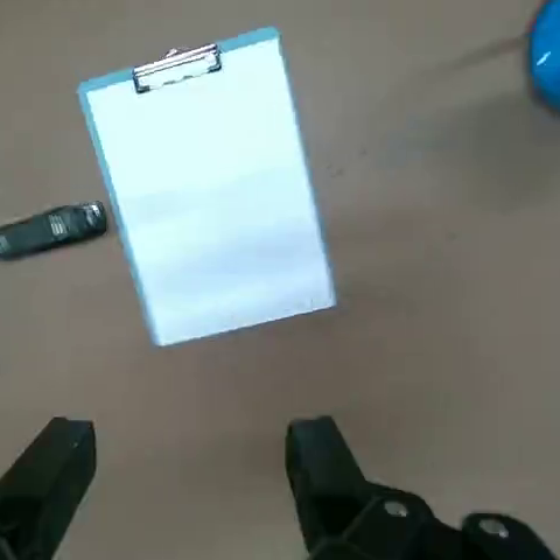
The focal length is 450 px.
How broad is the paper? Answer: 0.221 m.
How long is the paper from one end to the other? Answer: 0.311 m.
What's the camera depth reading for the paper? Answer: 0.500 m.
